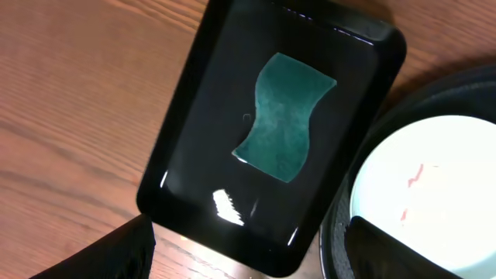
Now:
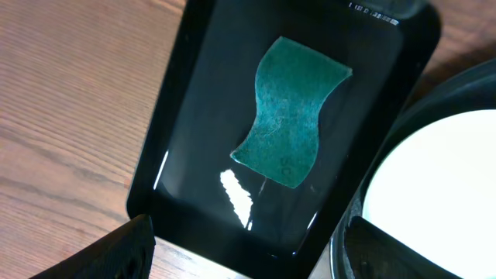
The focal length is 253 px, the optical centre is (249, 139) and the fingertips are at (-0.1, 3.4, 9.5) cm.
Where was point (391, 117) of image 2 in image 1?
[370, 119]
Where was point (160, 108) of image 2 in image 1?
[171, 111]
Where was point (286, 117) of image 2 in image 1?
[281, 119]
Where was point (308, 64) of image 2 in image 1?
[300, 75]
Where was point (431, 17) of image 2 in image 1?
[398, 40]
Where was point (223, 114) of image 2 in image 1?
[226, 117]
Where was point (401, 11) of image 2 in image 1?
[375, 35]
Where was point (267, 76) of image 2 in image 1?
[266, 84]
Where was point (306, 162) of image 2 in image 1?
[298, 159]
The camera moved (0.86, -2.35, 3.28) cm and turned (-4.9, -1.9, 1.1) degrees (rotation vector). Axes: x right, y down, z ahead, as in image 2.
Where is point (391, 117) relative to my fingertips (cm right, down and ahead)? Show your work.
In image 1: (370, 119)
Lens distortion: small
With the camera's turn undone = (370, 119) rotated by (4.9, 1.9, -1.1) degrees = (381, 94)
Disparity in y = 94 - 117 = -23 px
Pixels from centre = 94 - 139 = -45 px
Depth = (focal length · move down - pixels from centre · move ahead) / disparity = (253 · (-2.35) - (-45) · 3.28) / (-23) = (-594.55 - (-147.6)) / (-23) = -446.95 / (-23) = 19.4 cm
Right of the camera = (x - centre x) · depth / focal length = (391 - 249) · 19.4 / 253 = 10.9 cm
Down from the camera = (y - centre y) · depth / focal length = (117 - 139) · 19.4 / 253 = -1.7 cm
From the fingertips = (right, down, depth) - fingertips = (10.9, -1.7, 19.4) - (-0.1, 3.4, 9.5) = (11.0, -5.1, 9.9) cm
Between the fingers? no
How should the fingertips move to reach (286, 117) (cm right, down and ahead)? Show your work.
In image 1: (281, 119)
Lens distortion: small
With the camera's turn undone = (281, 119) rotated by (4.9, 1.9, -1.1) degrees = (289, 96)
Disparity in y = 96 - 117 = -21 px
Pixels from centre = 96 - 139 = -43 px
Depth = (focal length · move down - pixels from centre · move ahead) / disparity = (253 · (-2.35) - (-43) · 3.28) / (-21) = (-594.55 - (-141.04)) / (-21) = -453.51 / (-21) = 21.6 cm
Right of the camera = (x - centre x) · depth / focal length = (286 - 249) · 21.6 / 253 = 3.2 cm
Down from the camera = (y - centre y) · depth / focal length = (117 - 139) · 21.6 / 253 = -1.9 cm
From the fingertips = (right, down, depth) - fingertips = (3.2, -1.9, 21.6) - (-0.1, 3.4, 9.5) = (3.3, -5.3, 12.1) cm
Between the fingers? no
